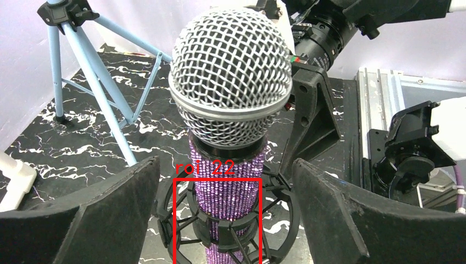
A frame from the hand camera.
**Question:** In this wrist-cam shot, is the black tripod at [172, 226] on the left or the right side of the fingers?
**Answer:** left

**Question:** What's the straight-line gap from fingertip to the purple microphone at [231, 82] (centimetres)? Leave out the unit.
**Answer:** 7.6

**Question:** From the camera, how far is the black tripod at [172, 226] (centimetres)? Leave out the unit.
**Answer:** 15.5

